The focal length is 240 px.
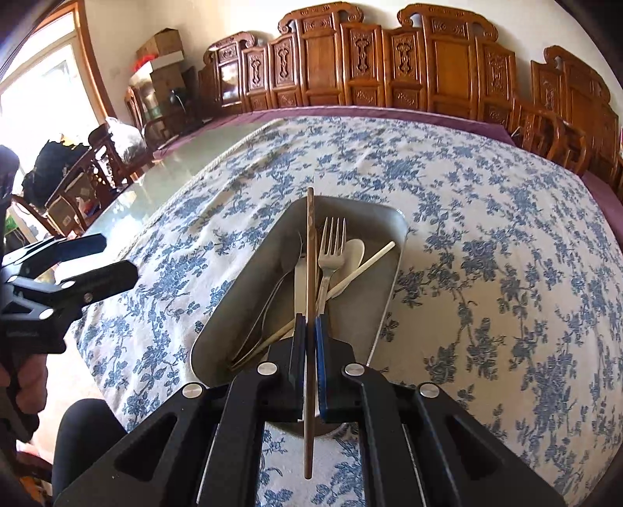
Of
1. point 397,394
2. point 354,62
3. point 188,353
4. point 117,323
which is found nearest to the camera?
point 397,394

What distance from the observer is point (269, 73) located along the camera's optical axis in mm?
1147

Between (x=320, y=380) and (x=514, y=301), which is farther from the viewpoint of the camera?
(x=514, y=301)

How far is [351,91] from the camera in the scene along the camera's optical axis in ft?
3.397

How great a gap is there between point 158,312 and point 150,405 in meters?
0.114

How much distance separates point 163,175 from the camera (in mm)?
579

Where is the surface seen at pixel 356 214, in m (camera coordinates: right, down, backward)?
(0.048, -0.050, -0.243)

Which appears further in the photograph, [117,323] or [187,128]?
[187,128]

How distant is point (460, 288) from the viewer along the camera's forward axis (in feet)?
0.685

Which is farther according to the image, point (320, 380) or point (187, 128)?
point (187, 128)

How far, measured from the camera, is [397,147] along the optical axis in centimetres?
41.8

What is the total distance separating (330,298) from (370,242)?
77 mm

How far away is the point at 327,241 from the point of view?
246mm

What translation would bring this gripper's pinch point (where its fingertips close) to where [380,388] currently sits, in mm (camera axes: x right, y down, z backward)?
(22, 5, 61)

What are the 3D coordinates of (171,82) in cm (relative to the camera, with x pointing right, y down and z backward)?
(-108.2, -141.4, -123.3)

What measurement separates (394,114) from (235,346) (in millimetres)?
1106

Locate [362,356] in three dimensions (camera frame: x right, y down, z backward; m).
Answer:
(0.044, 0.078, -0.187)

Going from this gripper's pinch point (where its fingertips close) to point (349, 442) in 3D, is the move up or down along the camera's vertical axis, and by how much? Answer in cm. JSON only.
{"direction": "down", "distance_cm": 9.9}

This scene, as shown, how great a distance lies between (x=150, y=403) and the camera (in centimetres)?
17.6

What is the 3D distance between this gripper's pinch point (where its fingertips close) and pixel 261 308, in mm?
107

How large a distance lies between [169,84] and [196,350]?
6.773 feet

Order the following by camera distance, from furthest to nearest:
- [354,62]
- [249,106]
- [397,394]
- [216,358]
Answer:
[249,106] → [354,62] → [216,358] → [397,394]

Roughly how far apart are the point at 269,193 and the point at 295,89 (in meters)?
1.212

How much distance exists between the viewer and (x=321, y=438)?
0.148 m

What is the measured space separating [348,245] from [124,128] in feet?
6.788

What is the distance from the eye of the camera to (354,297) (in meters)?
0.224

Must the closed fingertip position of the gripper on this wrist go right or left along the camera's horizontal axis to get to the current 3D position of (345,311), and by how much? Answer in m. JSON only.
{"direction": "right", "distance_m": 0.031}
